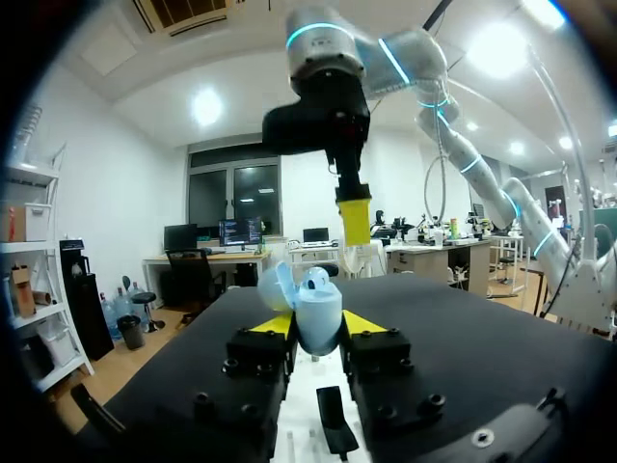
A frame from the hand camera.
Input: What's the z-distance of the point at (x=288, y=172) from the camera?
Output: It's roughly 2.79 meters from the lens.
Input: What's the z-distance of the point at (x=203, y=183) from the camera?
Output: It's roughly 2.79 meters from the lens.
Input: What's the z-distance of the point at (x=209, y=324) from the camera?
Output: It's roughly 0.35 meters from the lens.
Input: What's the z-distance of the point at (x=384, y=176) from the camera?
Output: It's roughly 2.75 meters from the lens.
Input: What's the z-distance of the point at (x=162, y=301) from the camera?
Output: It's roughly 1.99 meters from the lens.
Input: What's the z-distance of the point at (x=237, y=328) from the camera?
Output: It's roughly 0.35 meters from the lens.
